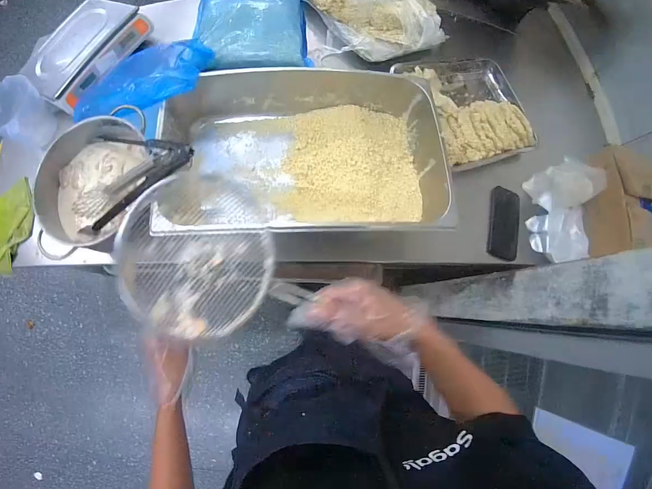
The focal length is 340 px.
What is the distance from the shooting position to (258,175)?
2.190ft

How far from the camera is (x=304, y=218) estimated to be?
0.67 m

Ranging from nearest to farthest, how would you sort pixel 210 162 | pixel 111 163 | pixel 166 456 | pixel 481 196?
pixel 166 456
pixel 111 163
pixel 210 162
pixel 481 196

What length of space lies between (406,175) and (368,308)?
0.38m

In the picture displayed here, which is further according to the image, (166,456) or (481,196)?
(481,196)

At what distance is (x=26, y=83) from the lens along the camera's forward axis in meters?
0.47

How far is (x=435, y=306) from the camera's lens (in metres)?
1.09

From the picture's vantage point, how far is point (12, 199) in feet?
1.77

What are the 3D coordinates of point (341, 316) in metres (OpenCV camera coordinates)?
(0.019, 0.083, 0.390)

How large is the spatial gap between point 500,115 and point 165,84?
729 millimetres

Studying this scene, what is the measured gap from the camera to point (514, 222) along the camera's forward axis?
28.39 inches

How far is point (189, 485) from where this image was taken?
1.195ft

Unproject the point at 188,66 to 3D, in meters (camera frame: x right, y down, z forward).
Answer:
(-0.235, -0.336, 0.531)

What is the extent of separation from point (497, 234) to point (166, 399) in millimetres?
746

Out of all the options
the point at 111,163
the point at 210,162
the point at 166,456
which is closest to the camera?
the point at 166,456

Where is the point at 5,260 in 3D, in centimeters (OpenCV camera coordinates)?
(-71.8, 1.6, 51.9)

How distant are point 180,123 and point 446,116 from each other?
566 mm

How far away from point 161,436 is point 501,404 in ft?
1.50

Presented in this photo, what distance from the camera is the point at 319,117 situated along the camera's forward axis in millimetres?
686

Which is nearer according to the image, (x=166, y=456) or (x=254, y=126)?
(x=166, y=456)

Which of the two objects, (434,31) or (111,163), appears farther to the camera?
(434,31)

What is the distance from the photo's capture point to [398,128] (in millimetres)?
709

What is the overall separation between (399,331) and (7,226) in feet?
2.74
